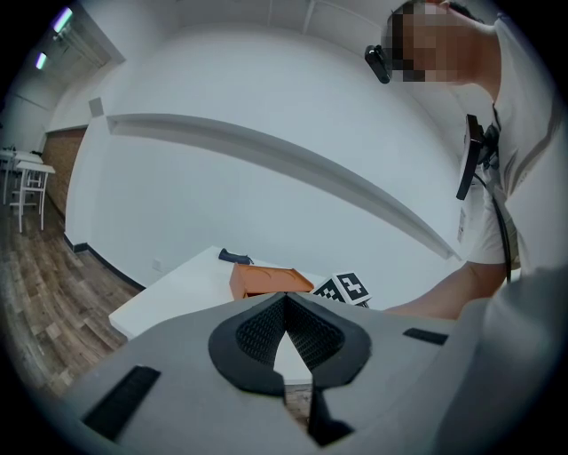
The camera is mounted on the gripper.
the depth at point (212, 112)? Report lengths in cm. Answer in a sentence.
The z-distance from the camera to point (212, 112) is 65 centimetres.
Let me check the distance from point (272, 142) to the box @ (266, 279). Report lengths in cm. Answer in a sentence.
The 3D distance between point (272, 142) and the box @ (266, 279) comes to 84 centimetres.
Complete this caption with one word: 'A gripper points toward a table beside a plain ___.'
wall
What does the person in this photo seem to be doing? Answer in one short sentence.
They seem to be using a hand-held gripper near items on a table.
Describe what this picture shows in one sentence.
A fisheye view over a gripper with dark jaws shows a white table holding an orange container and a black-and-white patterned block, with a person in a light top at the right and a pale wall behind.
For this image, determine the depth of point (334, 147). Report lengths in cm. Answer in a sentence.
Measured from the camera, point (334, 147) is 79 centimetres away.
